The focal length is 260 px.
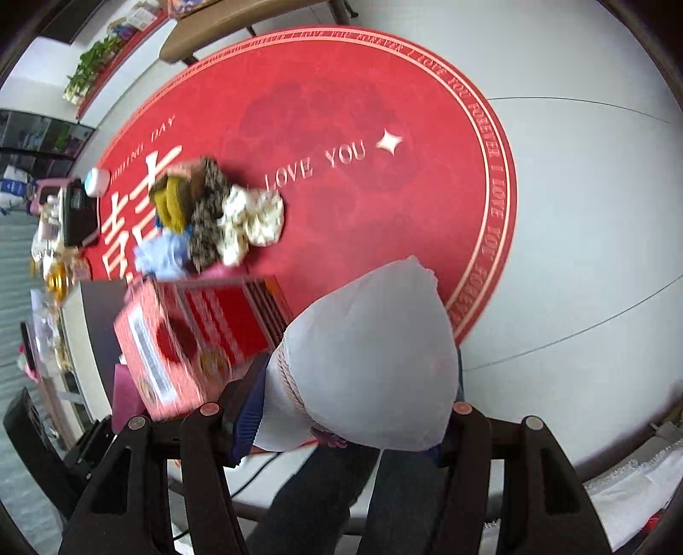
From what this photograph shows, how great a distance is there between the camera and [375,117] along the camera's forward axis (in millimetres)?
226

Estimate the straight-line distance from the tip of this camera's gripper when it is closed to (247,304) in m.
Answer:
0.109

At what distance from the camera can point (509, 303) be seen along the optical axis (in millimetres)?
547

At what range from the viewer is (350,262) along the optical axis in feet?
0.809

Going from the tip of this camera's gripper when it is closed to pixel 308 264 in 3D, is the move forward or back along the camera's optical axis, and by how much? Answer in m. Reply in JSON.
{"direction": "forward", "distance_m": 0.129}

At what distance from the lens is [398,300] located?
0.267 ft

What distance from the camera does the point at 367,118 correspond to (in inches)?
8.99

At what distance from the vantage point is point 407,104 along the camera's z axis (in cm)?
21.5

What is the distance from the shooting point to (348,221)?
0.244m

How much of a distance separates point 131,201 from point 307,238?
35.9cm

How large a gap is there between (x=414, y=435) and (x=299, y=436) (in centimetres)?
5.5

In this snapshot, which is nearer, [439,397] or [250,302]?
[439,397]

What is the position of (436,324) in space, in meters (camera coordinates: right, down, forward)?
(0.032, 0.011, 0.078)

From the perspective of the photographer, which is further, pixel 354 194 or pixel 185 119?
pixel 185 119

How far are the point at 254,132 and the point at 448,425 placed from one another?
1.086ft

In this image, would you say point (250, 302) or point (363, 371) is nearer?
point (363, 371)

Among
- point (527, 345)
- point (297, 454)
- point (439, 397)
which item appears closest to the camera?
point (439, 397)

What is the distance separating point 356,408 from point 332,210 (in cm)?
20.8

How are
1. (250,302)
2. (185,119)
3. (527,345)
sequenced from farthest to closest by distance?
1. (527,345)
2. (185,119)
3. (250,302)

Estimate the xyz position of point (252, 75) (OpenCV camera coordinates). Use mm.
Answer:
(-114, -298, 259)

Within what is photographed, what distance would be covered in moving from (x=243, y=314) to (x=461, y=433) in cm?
17.2

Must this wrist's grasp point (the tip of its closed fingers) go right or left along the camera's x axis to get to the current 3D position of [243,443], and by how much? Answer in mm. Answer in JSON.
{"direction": "left", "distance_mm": 31}

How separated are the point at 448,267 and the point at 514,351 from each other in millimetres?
525

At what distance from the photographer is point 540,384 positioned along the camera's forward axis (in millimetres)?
542

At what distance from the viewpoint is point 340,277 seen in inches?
9.85

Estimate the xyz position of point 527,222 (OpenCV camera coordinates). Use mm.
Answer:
(462, -164, 493)

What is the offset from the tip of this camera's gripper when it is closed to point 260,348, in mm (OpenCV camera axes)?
(-58, 7, 64)
